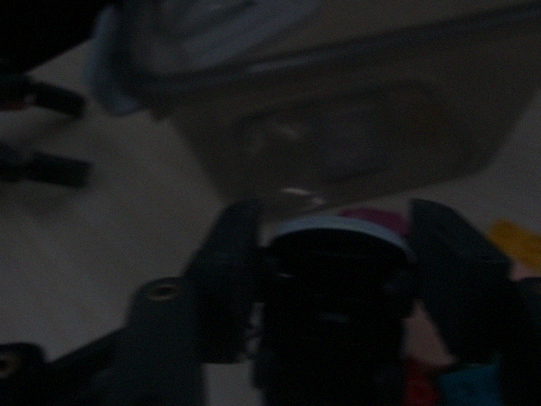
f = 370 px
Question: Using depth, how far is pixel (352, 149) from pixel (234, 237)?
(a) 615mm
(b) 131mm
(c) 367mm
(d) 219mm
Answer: (b) 131mm

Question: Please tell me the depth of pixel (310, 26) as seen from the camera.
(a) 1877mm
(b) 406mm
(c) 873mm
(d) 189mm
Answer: (b) 406mm

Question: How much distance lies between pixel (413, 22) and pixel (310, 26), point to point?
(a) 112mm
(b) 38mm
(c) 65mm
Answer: (a) 112mm

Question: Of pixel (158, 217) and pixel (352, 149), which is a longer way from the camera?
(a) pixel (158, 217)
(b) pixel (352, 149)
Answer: (a) pixel (158, 217)

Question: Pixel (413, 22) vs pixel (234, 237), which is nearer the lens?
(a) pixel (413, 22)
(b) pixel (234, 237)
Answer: (b) pixel (234, 237)

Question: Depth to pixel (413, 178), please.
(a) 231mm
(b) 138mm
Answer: (a) 231mm

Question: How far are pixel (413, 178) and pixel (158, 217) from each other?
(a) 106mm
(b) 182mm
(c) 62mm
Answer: (b) 182mm

